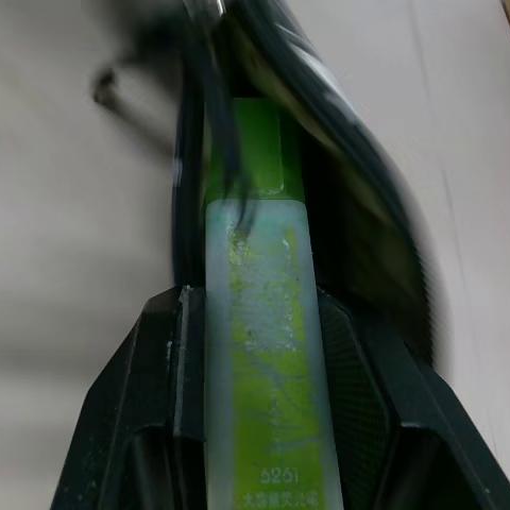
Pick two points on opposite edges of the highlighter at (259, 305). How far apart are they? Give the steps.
Actual size: about 2.2 cm
Edges: (206, 309), (317, 302)
Size in pixels = sqrt((317 - 206)^2 + (309 - 302)^2) = 111 px
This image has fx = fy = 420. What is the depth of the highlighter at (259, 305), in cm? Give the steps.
Depth = focal length * actual size / size in pixels = 420 * 2.2 / 111 = 8.3 cm
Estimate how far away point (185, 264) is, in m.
0.101
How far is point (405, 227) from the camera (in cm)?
8.2
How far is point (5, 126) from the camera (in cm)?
14.1
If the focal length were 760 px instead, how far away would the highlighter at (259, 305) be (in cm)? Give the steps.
Depth = focal length * actual size / size in pixels = 760 * 2.2 / 111 = 15.1 cm
